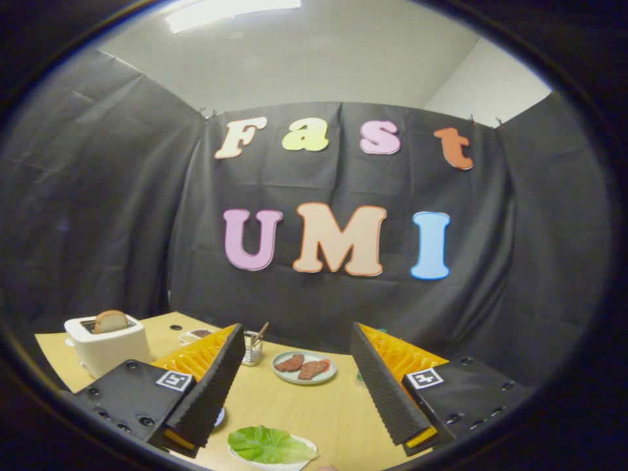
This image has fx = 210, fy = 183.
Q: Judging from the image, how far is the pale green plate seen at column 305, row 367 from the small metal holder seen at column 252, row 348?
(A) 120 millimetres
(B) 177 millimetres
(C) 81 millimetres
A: (B)
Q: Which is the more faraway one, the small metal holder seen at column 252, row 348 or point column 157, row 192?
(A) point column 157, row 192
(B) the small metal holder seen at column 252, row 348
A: (A)
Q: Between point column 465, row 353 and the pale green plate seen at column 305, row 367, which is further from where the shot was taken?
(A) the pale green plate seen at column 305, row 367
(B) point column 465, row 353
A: (B)
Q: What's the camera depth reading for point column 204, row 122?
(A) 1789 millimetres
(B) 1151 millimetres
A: (B)
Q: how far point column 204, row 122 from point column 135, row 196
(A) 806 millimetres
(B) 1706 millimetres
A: (A)
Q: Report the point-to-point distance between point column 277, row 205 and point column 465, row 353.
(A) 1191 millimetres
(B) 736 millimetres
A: (A)
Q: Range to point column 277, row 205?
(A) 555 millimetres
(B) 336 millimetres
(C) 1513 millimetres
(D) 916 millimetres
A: (D)
